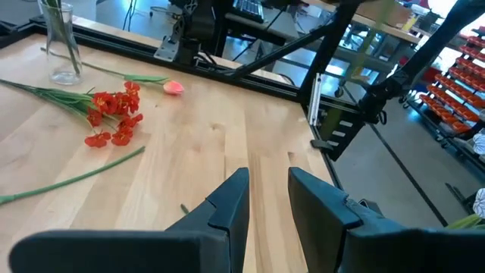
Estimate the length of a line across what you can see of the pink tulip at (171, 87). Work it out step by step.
Physical size ≈ 4.5 cm
Edge pixels: (164, 87), (183, 87)
Size in the image = 183 - 164 = 19 px
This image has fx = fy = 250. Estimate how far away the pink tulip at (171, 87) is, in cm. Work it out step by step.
Depth = focal length * physical size / size in the image = 250 * 4.5 / 19 = 59.2 cm
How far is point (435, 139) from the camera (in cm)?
333.9
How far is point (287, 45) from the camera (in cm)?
66.3
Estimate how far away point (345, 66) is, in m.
2.90
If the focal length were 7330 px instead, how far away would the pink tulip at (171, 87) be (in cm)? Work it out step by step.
Depth = focal length * physical size / size in the image = 7330 * 4.5 / 19 = 1736.1 cm
